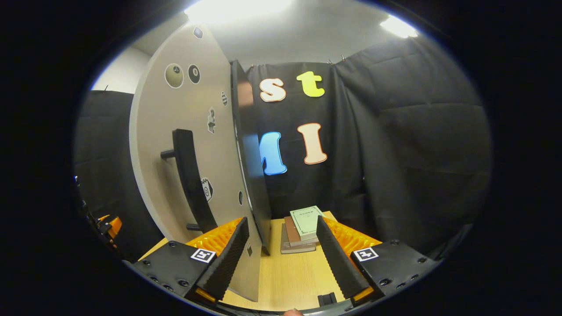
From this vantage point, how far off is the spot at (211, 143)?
10.1 inches

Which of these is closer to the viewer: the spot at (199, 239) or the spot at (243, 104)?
the spot at (199, 239)

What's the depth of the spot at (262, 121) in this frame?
35.5 inches

